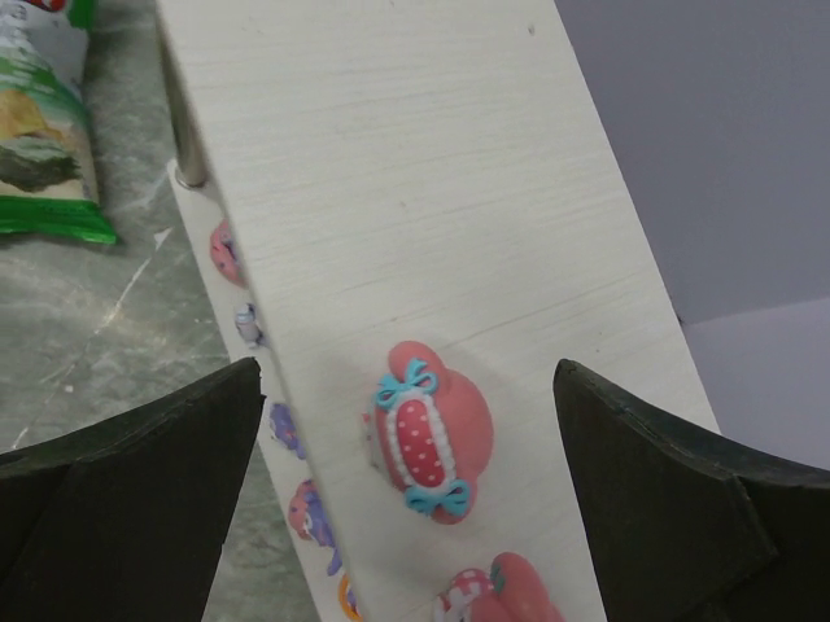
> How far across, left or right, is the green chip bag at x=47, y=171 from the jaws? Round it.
12 inches to the left
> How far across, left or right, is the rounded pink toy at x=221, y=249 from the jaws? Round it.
7 inches to the left
